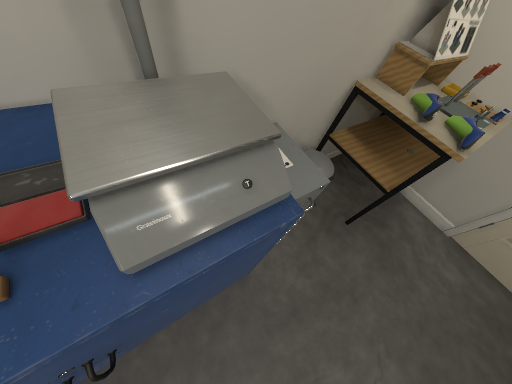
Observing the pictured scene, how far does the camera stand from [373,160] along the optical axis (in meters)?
1.151

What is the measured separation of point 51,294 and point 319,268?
1.214 m

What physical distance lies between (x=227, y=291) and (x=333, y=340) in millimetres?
630

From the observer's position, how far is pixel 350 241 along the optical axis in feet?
4.340

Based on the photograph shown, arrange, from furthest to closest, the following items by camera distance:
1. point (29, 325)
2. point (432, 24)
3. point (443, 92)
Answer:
point (443, 92), point (432, 24), point (29, 325)

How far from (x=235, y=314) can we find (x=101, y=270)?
89.4 centimetres

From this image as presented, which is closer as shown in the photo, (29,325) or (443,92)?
(29,325)

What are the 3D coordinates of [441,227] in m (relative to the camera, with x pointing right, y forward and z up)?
(1.552, 1.520, -0.297)

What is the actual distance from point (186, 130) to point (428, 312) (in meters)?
1.711

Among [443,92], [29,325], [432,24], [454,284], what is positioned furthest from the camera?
[454,284]

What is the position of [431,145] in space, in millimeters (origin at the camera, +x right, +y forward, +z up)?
(782, 809, 207)

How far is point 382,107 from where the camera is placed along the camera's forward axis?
91.3cm

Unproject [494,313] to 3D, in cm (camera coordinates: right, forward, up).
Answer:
(160.5, 122.3, -81.8)

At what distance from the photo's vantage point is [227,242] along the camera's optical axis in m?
0.316

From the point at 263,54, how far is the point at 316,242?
1.124m

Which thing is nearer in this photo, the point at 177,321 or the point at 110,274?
the point at 110,274

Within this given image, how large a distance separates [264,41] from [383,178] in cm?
97.1

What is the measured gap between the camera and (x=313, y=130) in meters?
1.181

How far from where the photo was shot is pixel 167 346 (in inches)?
33.65

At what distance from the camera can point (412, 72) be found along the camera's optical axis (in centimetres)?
88.9

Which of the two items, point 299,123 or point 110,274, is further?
point 299,123

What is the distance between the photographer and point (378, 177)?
3.522 ft

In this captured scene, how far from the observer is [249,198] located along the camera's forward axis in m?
0.314
